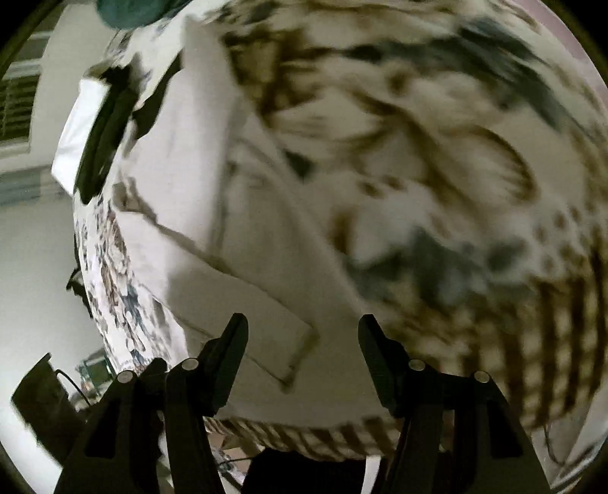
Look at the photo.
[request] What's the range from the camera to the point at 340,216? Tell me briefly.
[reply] Roughly 13.8 cm.
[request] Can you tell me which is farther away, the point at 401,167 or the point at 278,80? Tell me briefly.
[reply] The point at 278,80 is farther.
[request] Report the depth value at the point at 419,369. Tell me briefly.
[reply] 7.0 cm, roughly.
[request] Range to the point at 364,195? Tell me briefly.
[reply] Roughly 12.8 cm from the viewpoint.
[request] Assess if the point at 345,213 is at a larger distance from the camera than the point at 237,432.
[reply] No
